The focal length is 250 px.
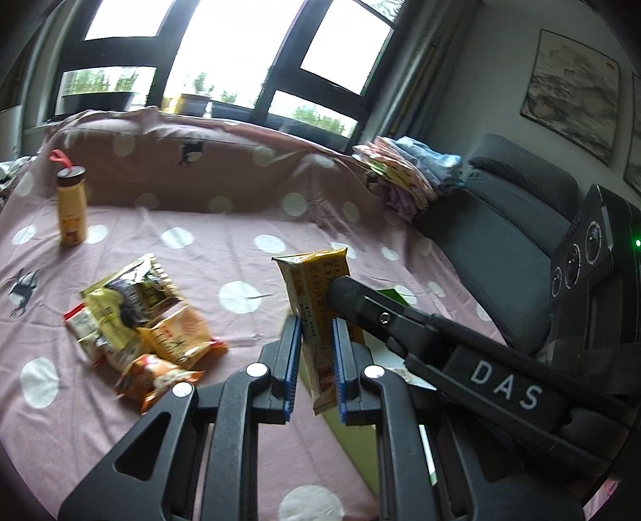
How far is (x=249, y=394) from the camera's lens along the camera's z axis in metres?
0.065

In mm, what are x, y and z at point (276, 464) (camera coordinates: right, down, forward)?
(-46, 205, 183)

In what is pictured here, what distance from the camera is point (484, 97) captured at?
96.3 centimetres

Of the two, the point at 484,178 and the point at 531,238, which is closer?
the point at 531,238

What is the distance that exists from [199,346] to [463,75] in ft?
6.001

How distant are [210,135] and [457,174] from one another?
3.002 feet

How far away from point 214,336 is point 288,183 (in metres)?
0.503

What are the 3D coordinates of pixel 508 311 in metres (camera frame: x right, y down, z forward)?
(0.591, 0.156, 0.602)

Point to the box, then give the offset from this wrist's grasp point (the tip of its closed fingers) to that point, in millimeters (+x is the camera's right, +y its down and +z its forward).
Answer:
[348,432], offset (29, 146, 83)

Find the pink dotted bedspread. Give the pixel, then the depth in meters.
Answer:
(240, 249), 0.479 meters

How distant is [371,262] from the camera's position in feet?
2.152

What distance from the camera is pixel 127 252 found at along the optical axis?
34.0 cm

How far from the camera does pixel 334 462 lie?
202 mm

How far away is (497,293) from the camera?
2.104 feet

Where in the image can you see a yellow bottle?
(72, 209)

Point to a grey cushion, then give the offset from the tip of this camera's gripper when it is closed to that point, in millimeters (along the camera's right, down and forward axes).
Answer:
(500, 224), offset (688, -180, 622)

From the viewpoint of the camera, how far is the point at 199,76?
0.897 m

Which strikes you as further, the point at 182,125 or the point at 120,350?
the point at 182,125

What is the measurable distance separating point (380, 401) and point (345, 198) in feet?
2.425

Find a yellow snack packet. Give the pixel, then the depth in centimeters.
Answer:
(310, 280), 12.4 centimeters

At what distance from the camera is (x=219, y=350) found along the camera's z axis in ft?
0.923

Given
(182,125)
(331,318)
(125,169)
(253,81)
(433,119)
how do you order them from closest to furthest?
1. (331,318)
2. (125,169)
3. (182,125)
4. (253,81)
5. (433,119)
